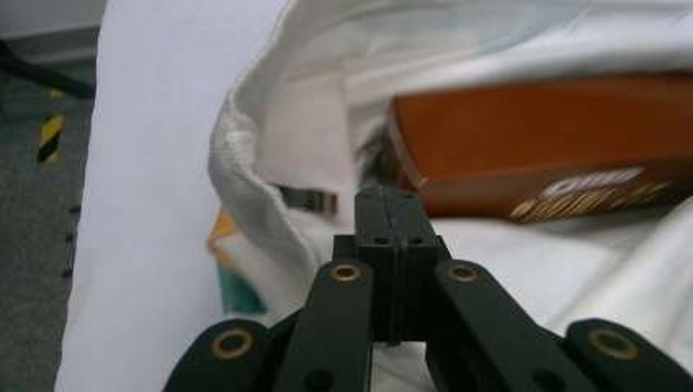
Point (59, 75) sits 1063mm from the camera.
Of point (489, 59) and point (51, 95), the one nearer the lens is point (489, 59).
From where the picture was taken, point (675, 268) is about 118mm away.
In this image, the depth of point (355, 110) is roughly 167mm.
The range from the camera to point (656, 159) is 143mm.
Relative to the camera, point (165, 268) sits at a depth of 164mm.
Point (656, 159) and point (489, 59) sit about 82mm from each other.
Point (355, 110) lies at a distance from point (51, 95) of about 1372mm.
